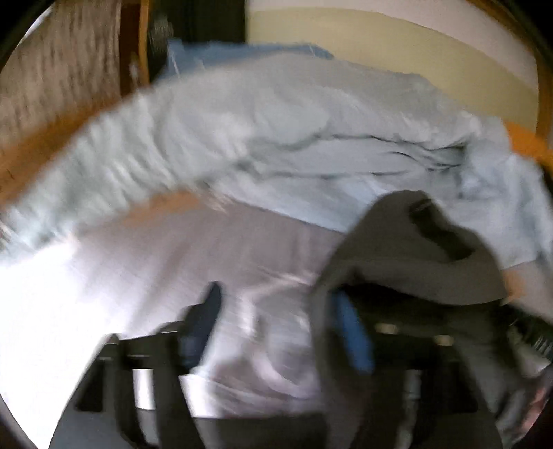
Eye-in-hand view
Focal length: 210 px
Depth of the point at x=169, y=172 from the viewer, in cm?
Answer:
The depth is 34.4 centimetres.
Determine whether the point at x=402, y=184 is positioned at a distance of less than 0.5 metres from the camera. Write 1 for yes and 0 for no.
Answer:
1
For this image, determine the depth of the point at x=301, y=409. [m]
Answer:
Depth: 0.117 metres.
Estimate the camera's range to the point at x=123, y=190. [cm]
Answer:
The depth is 31.5 centimetres.
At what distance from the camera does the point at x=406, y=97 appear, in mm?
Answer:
The point at x=406, y=97 sits about 370 millimetres away.
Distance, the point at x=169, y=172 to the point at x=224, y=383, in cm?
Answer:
34.6 centimetres or so.
